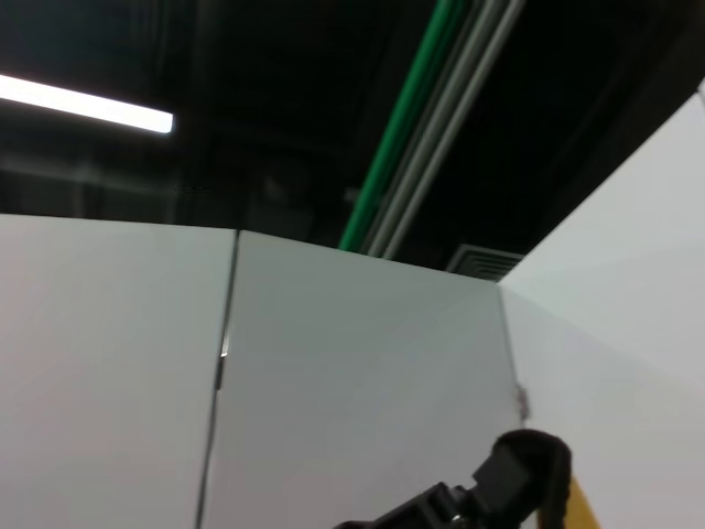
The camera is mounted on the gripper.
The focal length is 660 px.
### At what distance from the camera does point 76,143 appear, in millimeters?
Approx. 2733 mm

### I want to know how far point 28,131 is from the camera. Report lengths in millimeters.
Approx. 2679 mm

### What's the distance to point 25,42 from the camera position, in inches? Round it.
Approx. 93 in

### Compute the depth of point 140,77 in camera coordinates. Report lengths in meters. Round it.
Approx. 2.49 m

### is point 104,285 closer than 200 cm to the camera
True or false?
True

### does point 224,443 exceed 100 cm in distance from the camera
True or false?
False

